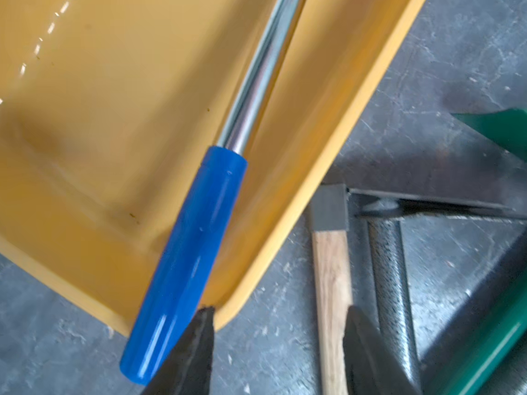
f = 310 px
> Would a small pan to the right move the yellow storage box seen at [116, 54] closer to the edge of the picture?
yes
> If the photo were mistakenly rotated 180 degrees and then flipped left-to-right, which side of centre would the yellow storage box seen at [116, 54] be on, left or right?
left
